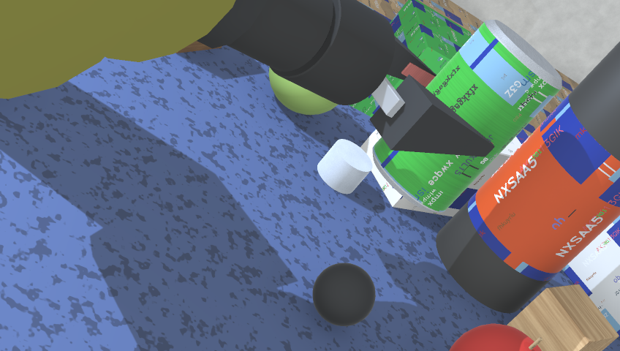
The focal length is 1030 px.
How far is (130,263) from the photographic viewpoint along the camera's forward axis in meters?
0.58

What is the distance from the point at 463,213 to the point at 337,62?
0.27 metres

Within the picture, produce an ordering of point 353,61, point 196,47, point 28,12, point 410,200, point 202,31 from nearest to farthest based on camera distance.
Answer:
1. point 28,12
2. point 202,31
3. point 353,61
4. point 410,200
5. point 196,47

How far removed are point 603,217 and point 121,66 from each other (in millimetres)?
361

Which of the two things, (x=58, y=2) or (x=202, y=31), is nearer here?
(x=58, y=2)

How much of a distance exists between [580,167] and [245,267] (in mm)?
251

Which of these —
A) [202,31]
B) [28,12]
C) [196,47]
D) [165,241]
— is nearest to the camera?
[28,12]

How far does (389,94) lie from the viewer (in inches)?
23.08

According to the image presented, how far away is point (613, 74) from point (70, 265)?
389mm

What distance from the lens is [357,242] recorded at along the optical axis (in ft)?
2.44

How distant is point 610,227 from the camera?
88.4cm

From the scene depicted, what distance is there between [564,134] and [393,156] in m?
0.14

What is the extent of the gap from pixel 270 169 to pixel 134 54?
0.26m

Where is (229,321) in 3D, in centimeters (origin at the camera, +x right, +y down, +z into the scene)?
(-4.6, 8.5, 59.8)

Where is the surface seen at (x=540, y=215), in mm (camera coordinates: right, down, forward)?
(167, 29, 744)

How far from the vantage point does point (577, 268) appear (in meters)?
0.90

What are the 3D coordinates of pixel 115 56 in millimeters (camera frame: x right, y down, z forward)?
(-92, -56, 489)

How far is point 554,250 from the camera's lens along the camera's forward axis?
75.7cm

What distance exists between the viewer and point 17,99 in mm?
629

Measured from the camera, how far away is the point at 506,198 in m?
0.76

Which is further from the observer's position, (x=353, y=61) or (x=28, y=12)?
(x=353, y=61)

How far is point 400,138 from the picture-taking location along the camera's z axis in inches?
22.80

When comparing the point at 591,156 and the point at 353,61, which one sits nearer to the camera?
the point at 353,61
